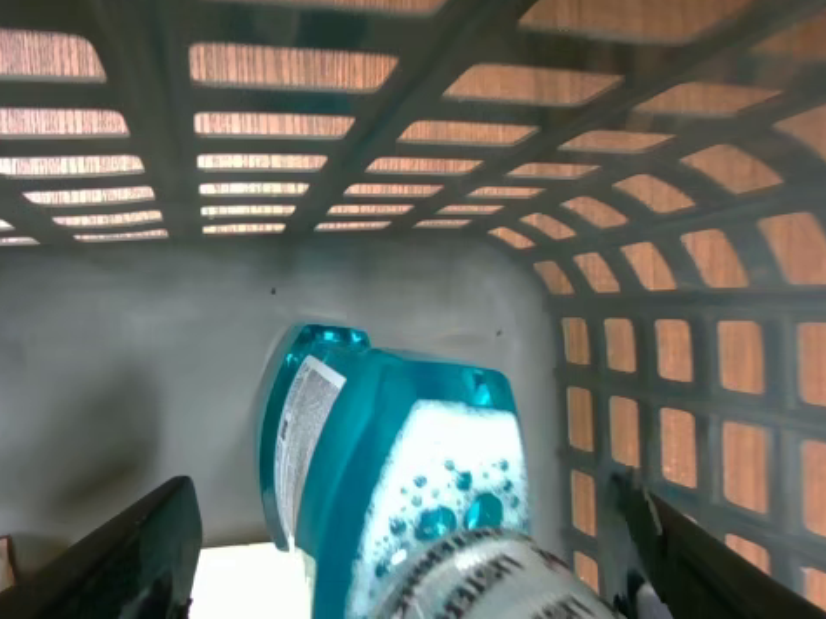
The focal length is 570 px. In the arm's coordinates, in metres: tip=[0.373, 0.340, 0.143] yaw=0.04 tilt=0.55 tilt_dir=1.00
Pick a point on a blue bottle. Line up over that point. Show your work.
Blue bottle: pixel (420, 426)
Spot straight below the gripper: (397, 506)
Error right in the picture: about 0.004 m
Error up in the picture: about 0.014 m
Picture right, in the arm's axes = (cos(yaw), sin(yaw)) = (cos(0.04), sin(0.04)) = (0.999, 0.040)
Picture up, in the arm's axes = (-sin(yaw), cos(yaw)) = (-0.040, 0.999)
Move = error right * picture right + error up * picture up = 0.004 * (0.999, 0.040) + 0.014 * (-0.040, 0.999) = (0.003, 0.014) m
New position = tip + move = (0.373, 0.340) + (0.003, 0.014) = (0.376, 0.354) m
Length of the move = sqrt(0.003^2 + 0.014^2) = 0.014 m
Lined up before moving (within 0.02 m)? 0.014 < 0.02, so yes
